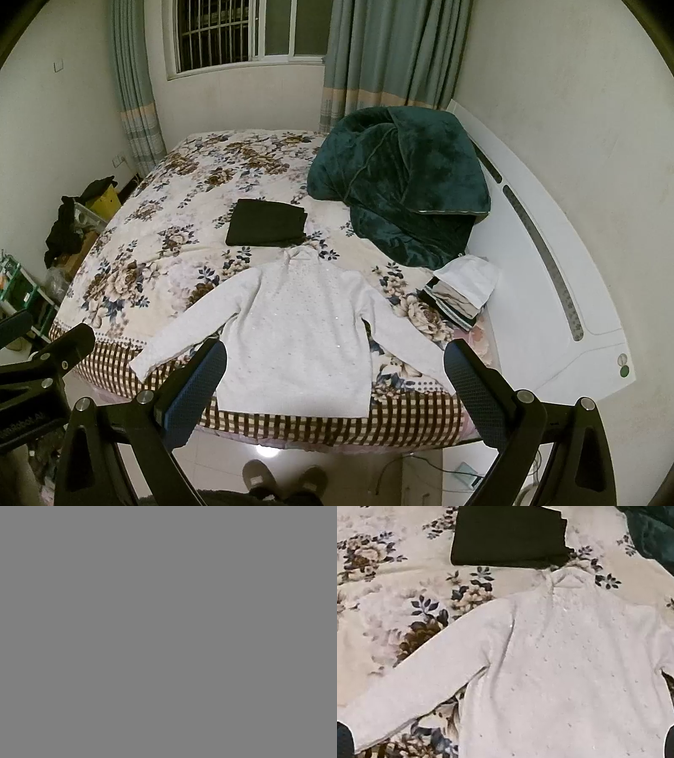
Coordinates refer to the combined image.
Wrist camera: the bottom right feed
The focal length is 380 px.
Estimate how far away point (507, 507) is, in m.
1.036
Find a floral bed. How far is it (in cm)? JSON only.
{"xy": [357, 538], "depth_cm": 99.6}
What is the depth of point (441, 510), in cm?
106.5
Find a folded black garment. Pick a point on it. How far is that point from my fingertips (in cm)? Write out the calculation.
Where the fingertips would meet: pixel (503, 713), depth ≈ 13.1 cm
Folded black garment: pixel (507, 533), depth ≈ 98.6 cm
Ahead = object depth - fingertip depth = 98.6 - 13.1 = 85.5 cm
Right of the fingertips ≈ 1.0 cm
Down from the fingertips ≈ -24.9 cm
Total distance = sqrt(ahead^2 + right^2 + down^2) = sqrt(85.5^2 + 1.0^2 + (-24.9)^2) = 89.1 cm
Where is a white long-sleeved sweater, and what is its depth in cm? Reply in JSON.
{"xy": [566, 687], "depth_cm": 74.5}
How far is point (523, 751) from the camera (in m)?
0.665
